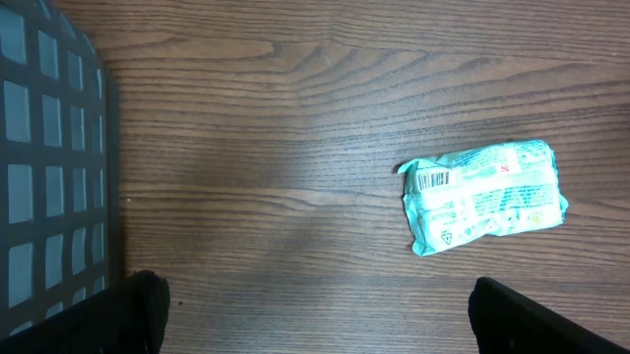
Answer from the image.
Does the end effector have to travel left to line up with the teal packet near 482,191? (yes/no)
no
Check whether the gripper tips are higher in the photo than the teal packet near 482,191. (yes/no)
no
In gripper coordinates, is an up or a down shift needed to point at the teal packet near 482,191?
down
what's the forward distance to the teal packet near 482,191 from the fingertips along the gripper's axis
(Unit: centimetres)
14.9 centimetres
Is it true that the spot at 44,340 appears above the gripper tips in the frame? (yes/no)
no
